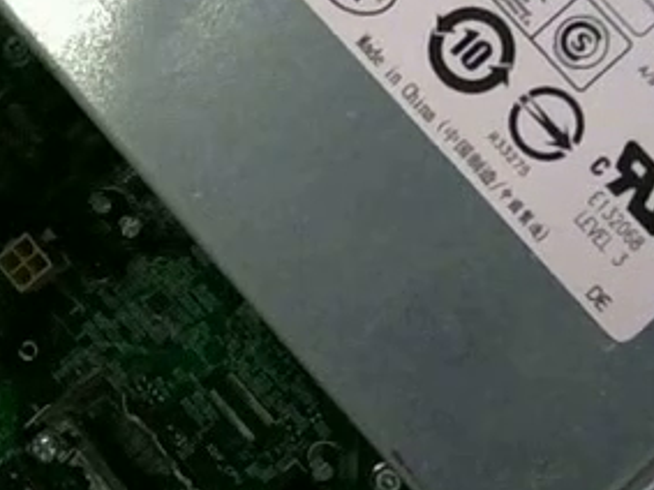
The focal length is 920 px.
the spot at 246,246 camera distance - 7.2 centimetres
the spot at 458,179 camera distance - 7.2 centimetres
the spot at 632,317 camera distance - 7.3 centimetres
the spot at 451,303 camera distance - 7.2 centimetres
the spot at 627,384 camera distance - 7.3 centimetres
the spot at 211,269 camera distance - 21.4 centimetres
